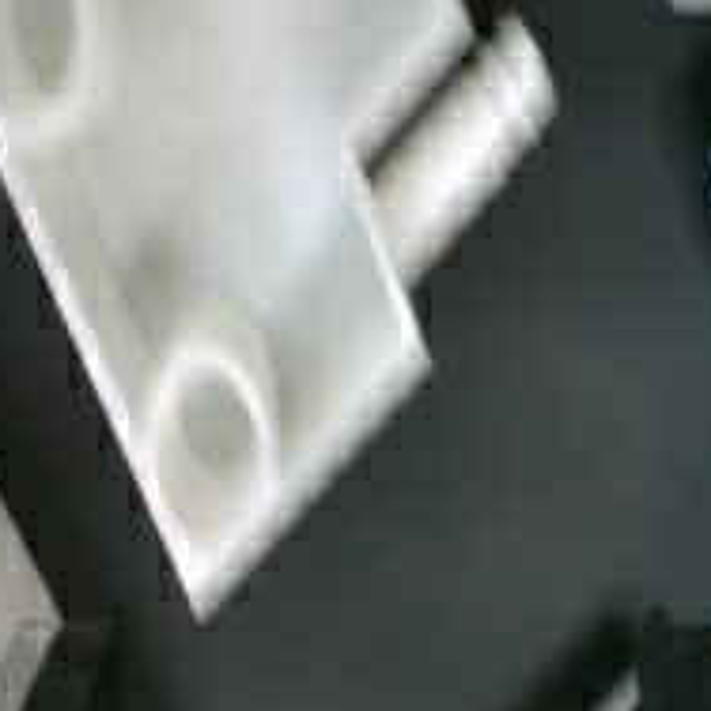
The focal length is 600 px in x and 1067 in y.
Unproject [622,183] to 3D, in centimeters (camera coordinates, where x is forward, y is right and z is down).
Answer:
(18.0, 7.9, -2.9)

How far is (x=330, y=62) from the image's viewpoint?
167mm

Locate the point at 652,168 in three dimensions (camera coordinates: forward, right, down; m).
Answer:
(0.180, 0.088, -0.031)

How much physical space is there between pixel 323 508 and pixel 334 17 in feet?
0.275

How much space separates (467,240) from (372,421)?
0.042 metres

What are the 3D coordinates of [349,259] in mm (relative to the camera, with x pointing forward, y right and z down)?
(175, -2, -16)

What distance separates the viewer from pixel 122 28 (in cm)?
16.2

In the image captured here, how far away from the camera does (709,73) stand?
0.176 meters

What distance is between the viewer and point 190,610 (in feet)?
0.630

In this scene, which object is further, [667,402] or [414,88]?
[667,402]

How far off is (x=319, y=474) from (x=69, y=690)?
0.119 metres

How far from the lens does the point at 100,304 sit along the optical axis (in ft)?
0.524

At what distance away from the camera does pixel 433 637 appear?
20.0 centimetres

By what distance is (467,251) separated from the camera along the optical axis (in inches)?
7.08

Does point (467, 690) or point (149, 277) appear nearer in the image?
point (149, 277)

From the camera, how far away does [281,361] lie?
0.179 meters

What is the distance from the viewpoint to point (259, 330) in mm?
177

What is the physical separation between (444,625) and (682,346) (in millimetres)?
90

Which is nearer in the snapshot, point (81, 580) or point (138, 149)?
point (138, 149)

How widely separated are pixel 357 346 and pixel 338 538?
3.7 cm

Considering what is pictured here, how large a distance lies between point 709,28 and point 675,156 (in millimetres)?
22
